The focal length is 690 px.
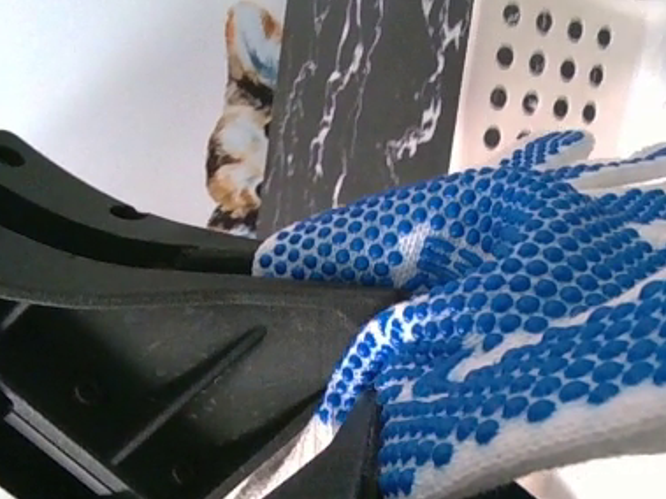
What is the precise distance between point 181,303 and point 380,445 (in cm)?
6.4

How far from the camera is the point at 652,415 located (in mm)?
66

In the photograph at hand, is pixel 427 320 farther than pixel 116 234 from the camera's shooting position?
No

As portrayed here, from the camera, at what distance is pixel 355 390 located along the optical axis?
0.13 m

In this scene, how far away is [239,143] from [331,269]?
0.58 metres

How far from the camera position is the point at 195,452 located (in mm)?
169

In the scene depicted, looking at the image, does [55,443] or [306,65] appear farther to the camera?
[306,65]

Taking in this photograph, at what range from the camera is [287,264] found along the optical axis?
0.518ft

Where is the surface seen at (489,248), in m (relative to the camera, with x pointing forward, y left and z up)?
(0.136, -0.031, 0.000)

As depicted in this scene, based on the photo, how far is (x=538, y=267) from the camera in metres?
0.11

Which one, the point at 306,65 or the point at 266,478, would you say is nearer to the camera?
the point at 266,478

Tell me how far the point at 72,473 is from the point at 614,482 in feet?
0.74

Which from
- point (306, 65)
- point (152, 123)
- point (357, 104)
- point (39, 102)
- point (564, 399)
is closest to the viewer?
point (564, 399)

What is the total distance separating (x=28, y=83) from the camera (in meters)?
0.62

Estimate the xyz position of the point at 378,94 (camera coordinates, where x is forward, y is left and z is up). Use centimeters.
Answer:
(47.8, -3.2, 10.4)

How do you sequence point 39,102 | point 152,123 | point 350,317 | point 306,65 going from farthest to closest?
point 152,123 → point 39,102 → point 306,65 → point 350,317

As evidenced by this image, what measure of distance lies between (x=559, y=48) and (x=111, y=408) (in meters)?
0.21

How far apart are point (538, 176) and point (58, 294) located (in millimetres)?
101

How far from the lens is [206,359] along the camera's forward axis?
15.9cm

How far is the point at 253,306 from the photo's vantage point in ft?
0.50

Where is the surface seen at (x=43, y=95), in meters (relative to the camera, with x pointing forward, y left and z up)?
(0.624, 0.241, 0.127)

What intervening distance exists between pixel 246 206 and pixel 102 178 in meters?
0.14

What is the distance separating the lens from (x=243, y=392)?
0.529ft
